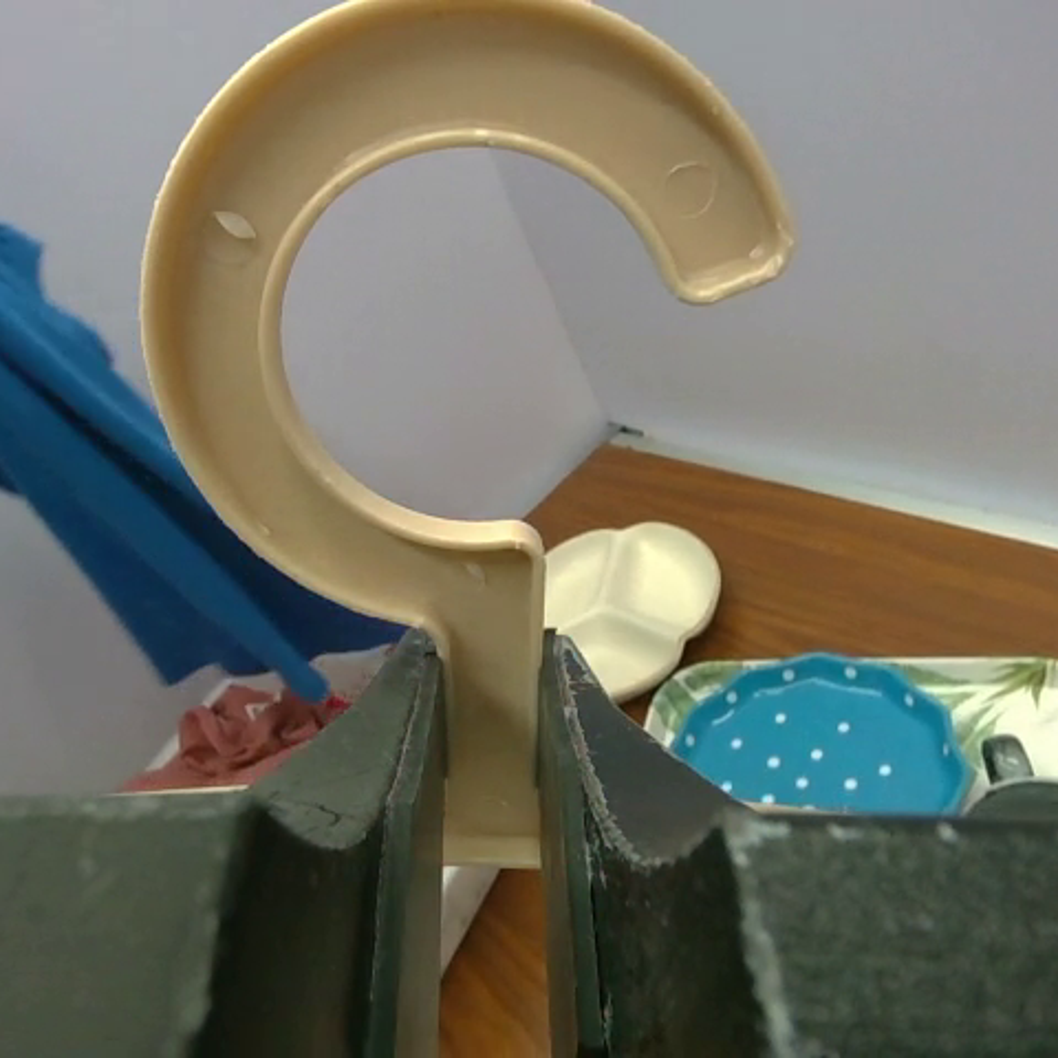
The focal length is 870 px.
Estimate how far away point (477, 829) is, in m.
0.14
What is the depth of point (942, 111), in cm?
53.7
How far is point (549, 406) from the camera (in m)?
1.02
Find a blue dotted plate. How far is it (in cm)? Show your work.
Location: (829, 732)
Edge pixels: (685, 722), (956, 741)
Size in the image = sqrt((956 - 685)^2 + (741 - 722)^2) = 272 px
Real size: about 18.1 cm
Depth = focal length * real size / size in the image = 870 * 18.1 / 272 = 57.9 cm
